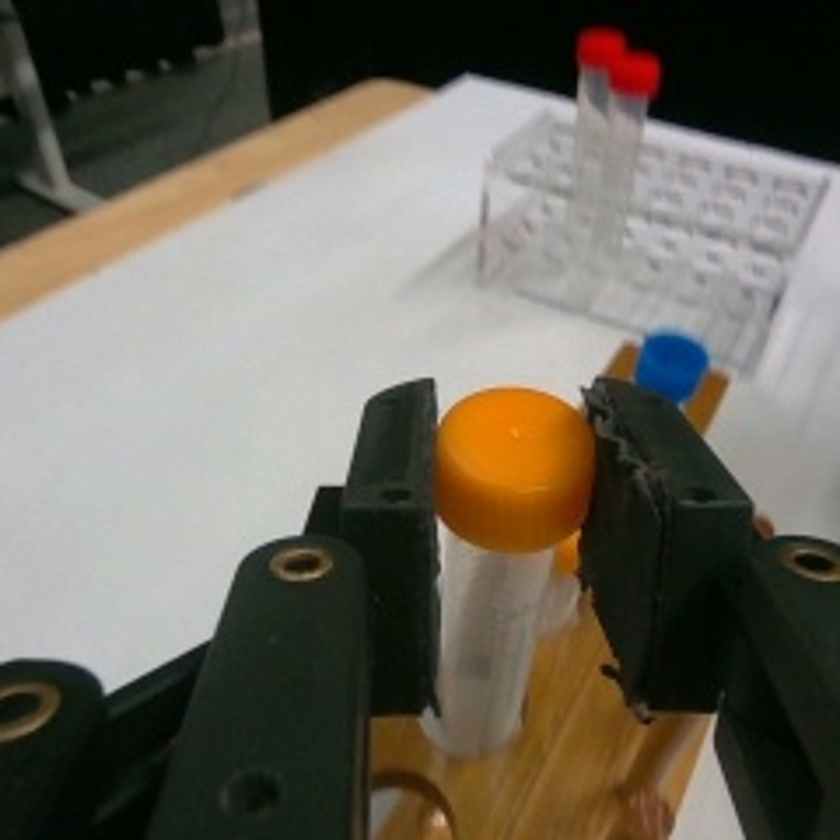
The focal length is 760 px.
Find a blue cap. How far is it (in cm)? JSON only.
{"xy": [673, 358], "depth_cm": 18.2}
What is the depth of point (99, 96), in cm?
227.9
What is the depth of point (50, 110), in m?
2.152
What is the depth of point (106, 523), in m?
0.293
